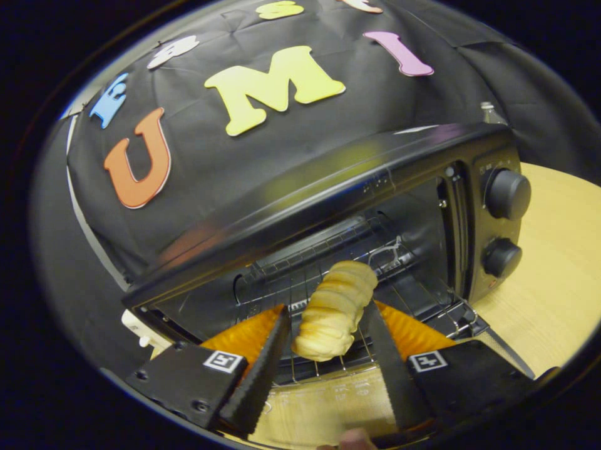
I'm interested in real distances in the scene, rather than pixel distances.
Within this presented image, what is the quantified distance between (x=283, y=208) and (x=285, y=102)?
0.519 m

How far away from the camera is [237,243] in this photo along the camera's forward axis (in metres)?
0.083

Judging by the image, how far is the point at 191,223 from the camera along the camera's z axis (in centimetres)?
51.2

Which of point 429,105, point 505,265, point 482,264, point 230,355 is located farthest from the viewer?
point 429,105

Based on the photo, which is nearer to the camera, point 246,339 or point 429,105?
point 246,339

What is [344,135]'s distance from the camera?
0.462m

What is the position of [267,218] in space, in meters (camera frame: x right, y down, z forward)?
(-0.013, -0.003, 0.082)

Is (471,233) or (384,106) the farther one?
(384,106)

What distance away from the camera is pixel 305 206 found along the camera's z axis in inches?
3.03

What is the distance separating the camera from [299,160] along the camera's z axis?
0.477 metres

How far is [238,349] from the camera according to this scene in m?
0.082

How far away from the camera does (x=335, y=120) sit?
0.454m

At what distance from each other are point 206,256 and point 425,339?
0.117 metres

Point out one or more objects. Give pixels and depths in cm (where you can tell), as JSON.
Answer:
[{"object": "dropped door", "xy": [325, 390]}, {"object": "open toaster oven", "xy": [325, 187], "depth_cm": 8.1}, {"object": "wire rack", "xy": [325, 262]}, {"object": "bread roll", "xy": [335, 310]}]

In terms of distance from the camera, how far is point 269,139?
0.468 meters

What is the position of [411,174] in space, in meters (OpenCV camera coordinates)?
(0.045, -0.025, 0.074)

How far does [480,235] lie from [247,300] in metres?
0.276

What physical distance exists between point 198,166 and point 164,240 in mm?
273
